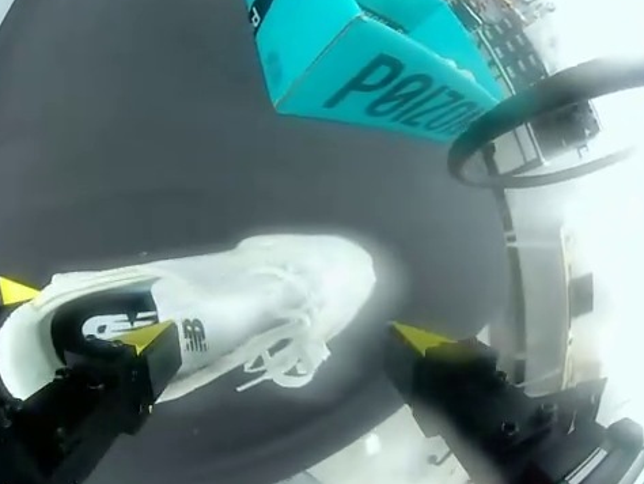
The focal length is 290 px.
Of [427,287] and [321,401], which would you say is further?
[427,287]

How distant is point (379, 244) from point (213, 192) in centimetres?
20.5

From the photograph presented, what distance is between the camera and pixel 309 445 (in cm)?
25.2

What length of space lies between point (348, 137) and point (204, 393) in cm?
33.1

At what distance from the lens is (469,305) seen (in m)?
0.47

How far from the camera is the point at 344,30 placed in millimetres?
185

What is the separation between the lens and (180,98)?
0.23 m

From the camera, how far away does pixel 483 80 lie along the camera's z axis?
1.387ft

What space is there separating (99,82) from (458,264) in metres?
0.56

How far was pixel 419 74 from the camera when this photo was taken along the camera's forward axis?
264 millimetres

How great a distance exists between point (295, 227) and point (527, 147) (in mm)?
2900

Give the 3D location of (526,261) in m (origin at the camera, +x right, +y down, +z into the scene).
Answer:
(2.150, 0.243, 2.437)

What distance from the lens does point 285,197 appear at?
0.933 feet

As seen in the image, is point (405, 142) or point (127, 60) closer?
point (127, 60)

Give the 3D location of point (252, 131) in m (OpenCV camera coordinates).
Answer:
(-0.071, -0.115, 0.275)

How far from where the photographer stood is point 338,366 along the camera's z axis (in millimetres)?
288

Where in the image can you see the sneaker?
(247, 287)

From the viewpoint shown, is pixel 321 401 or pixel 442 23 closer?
pixel 321 401
